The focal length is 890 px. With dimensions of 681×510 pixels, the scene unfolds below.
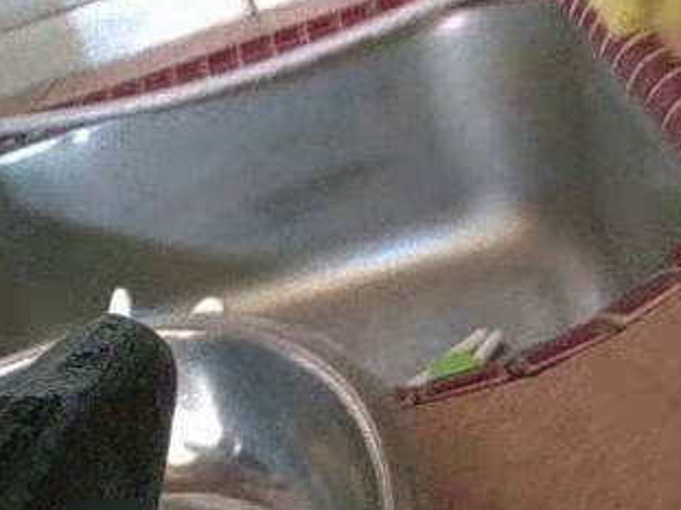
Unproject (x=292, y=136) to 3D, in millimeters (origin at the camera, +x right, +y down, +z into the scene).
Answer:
(-26, -64, 492)

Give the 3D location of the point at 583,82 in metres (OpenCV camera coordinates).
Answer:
(0.101, -0.072, 0.370)

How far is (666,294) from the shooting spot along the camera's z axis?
0.182 m

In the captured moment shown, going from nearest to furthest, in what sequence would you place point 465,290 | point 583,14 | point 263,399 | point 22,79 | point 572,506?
point 572,506
point 263,399
point 583,14
point 465,290
point 22,79

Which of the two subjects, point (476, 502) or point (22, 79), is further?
point (22, 79)

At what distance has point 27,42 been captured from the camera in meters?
0.567

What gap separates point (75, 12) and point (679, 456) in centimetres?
50.2

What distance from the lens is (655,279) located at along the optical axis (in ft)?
0.626

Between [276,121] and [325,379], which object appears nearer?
[325,379]

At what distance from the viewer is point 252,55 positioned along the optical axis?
485 mm

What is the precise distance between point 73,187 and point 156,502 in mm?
444

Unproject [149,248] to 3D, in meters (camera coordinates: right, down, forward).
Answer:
(-0.112, -0.003, 0.529)

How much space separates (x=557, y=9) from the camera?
39.8 centimetres

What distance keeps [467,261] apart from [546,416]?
0.338 m

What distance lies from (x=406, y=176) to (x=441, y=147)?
2.7cm

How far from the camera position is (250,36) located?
507 mm

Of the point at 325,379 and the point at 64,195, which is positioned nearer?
the point at 325,379

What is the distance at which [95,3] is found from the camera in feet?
1.818

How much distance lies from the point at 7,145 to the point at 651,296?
41.7cm

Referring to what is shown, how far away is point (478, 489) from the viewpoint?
0.499 feet

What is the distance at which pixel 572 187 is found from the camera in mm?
430

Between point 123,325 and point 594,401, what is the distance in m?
0.098

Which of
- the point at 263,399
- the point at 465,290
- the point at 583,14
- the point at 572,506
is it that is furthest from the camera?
the point at 465,290
